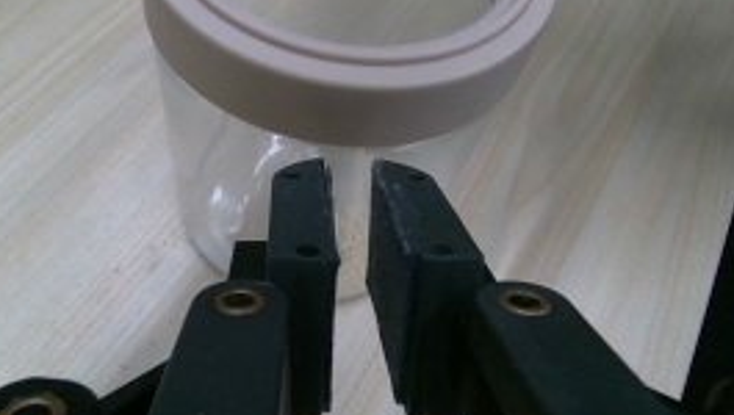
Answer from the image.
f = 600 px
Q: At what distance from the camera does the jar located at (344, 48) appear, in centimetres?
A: about 9.6 centimetres
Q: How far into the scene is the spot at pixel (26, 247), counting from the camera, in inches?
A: about 6.5 inches
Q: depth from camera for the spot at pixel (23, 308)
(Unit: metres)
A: about 0.156 metres
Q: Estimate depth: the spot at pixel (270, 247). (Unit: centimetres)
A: about 8.1 centimetres
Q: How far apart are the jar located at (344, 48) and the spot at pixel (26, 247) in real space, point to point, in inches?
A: about 4.8 inches
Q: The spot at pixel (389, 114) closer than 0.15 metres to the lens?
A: yes
